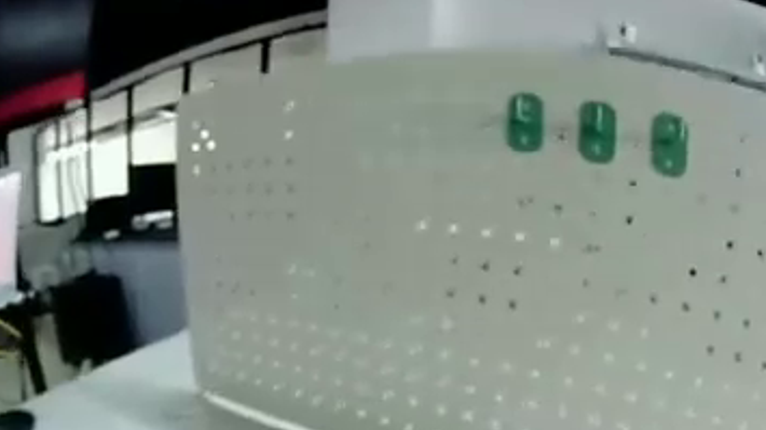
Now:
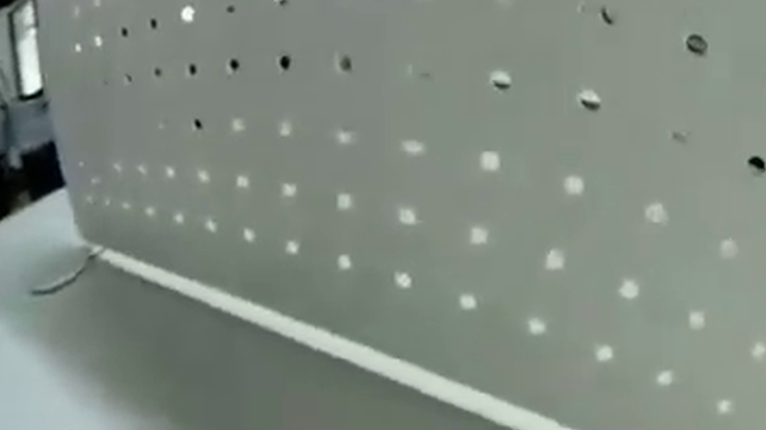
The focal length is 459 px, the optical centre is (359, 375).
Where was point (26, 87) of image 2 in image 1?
[45, 213]
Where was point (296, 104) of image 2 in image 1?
[341, 348]
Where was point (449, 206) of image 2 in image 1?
[399, 391]
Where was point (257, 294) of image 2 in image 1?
[316, 427]
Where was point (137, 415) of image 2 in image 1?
out of view
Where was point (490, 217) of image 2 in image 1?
[414, 395]
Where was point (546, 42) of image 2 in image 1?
[429, 334]
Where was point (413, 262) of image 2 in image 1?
[387, 413]
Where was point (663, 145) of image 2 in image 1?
[469, 366]
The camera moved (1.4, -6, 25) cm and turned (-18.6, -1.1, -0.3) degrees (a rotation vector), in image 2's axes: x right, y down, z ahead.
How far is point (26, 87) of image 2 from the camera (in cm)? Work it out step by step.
In image 1: (45, 213)
Lens distortion: too large to triangulate
Depth ≈ 345.1 cm
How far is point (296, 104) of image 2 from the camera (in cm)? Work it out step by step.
In image 1: (341, 348)
Lens distortion: too large to triangulate
Depth ≈ 14.3 cm
